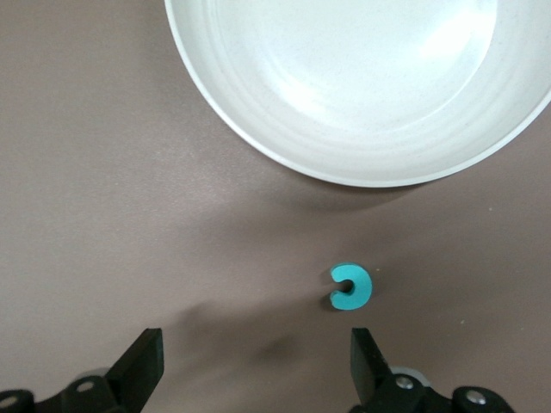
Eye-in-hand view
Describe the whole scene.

A round white dish, partly cut off by the top and right edges, sits on a smooth brownish-grey surface. Below it lies a small teal curved piece shaped like a letter or number. Two black gripper fingers reach in from the bottom of the view, and soft shadows fall across the surface.

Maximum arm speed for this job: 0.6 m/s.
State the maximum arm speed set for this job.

The maximum arm speed is 0.6 m/s.

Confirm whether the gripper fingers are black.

Yes, they are black.

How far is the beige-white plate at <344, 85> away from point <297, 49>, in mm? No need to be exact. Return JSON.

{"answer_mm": 31}

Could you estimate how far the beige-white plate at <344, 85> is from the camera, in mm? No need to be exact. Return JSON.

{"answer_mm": 176}

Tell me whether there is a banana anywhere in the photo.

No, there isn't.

